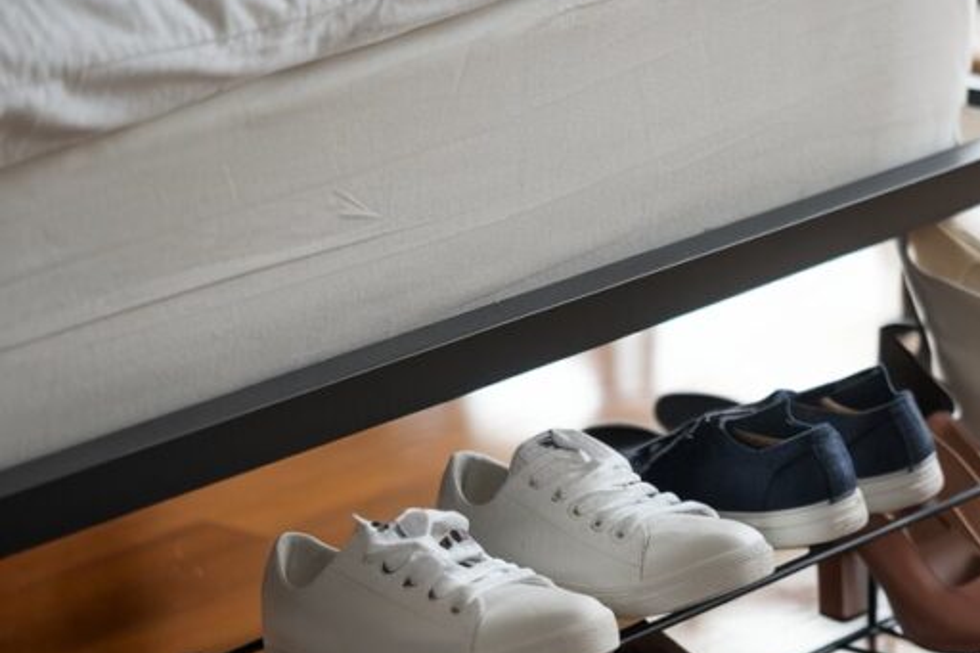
What is the distance between the camera and the block heel shoe at 965,592? I need it in metres.
Answer: 2.83
Need to know the nearer one: the navy blue sneaker at 856,426 or the spot at 33,349.
Answer: spot at 33,349
From this vantage point, how far off is the spot at 20,464? I need it in metres.
Answer: 2.34
What's the 3D distance the navy blue sneaker at 856,426 to the block heel shoe at 965,592? I need it in metres.
Answer: 0.16
Estimate how far from the lens the spot at 701,521 is. I need it in metres.
Answer: 2.59
Find the distance between the spot at 161,393 and the camera. I need it in metres.
Answer: 2.41
Now find how far the spot at 701,521 is from the spot at 161,393. I need it in metres.
Answer: 0.37
